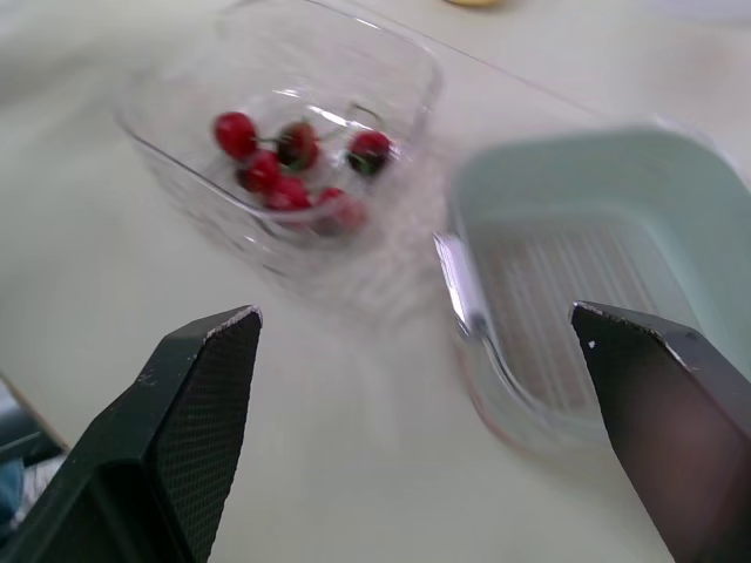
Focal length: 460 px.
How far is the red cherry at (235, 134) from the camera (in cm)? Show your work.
True size ≈ 2.6 cm
Opposite edges: (222, 148), (250, 120)
Apparent size = √((250 - 222)² + (148 - 120)²) = 40 px
Depth = focal length · true size / apparent size = 460 · 2.6 / 40 = 29.9 cm
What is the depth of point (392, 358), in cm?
24.8
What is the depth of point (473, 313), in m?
0.182
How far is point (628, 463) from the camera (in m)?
0.079
